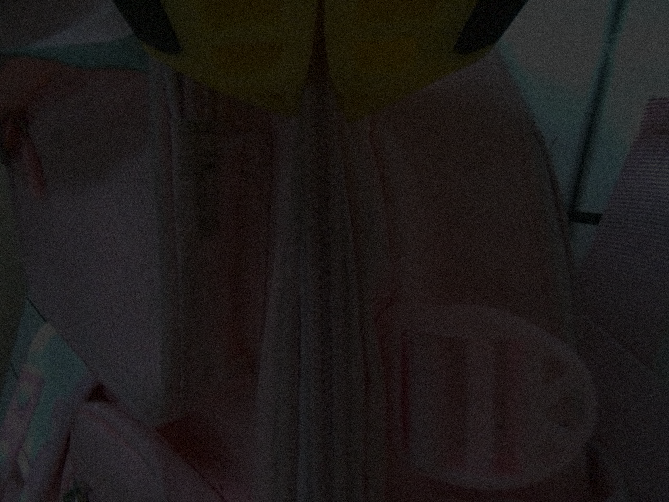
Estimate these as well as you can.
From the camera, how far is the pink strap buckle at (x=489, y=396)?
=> 8.1 cm.
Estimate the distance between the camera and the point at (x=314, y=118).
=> 7.9 cm.
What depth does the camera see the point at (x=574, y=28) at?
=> 14.6 cm.
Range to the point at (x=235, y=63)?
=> 7.0 cm.
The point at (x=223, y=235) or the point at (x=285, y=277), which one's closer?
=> The point at (x=285, y=277).
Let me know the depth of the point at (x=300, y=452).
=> 7.1 cm.
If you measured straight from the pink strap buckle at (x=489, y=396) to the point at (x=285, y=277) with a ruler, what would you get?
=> 4.6 cm.
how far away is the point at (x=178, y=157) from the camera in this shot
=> 9.0 cm.
